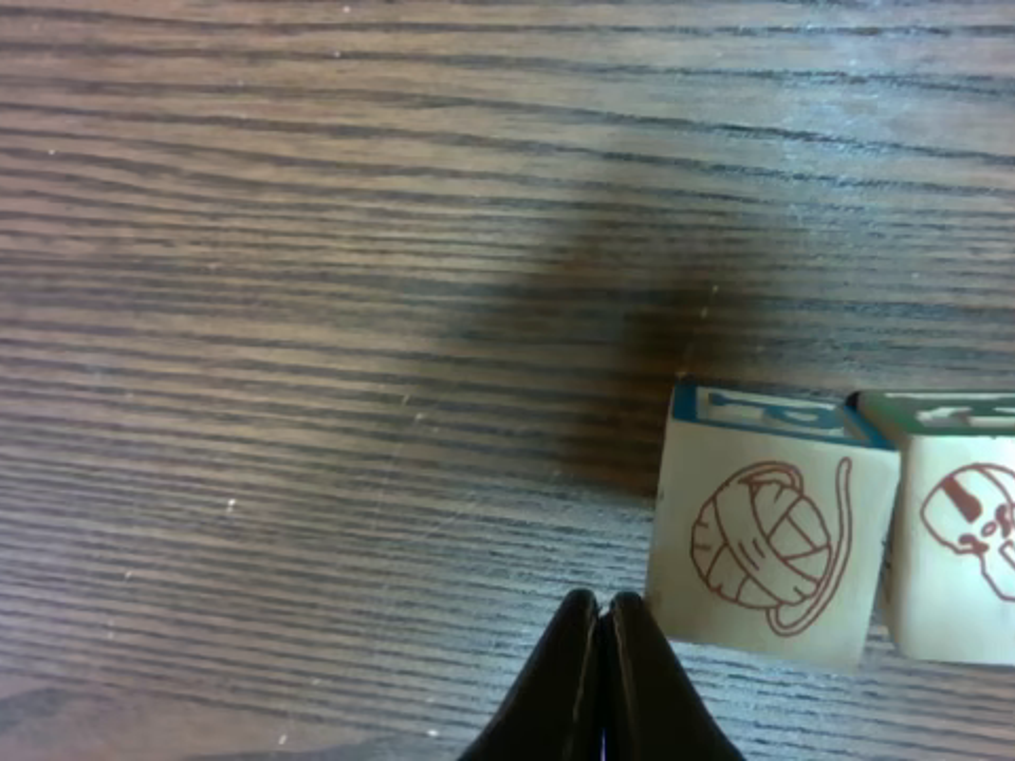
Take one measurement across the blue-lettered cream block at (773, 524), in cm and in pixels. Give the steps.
Real span ≈ 2.8 cm
Edges: (659, 502), (883, 546)
Span in the image = √((883 − 659)² + (546 − 502)²) = 228 px
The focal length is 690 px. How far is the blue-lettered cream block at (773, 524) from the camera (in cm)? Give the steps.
Distance from the camera = focal length × real span ÷ span in the image = 690 × 2.8 ÷ 228 = 8.5 cm
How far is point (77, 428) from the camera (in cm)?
13.4
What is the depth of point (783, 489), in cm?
8.6
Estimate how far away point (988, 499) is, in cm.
8.3
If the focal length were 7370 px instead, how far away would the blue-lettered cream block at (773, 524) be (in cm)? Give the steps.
Distance from the camera = focal length × real span ÷ span in the image = 7370 × 2.8 ÷ 228 = 90.5 cm
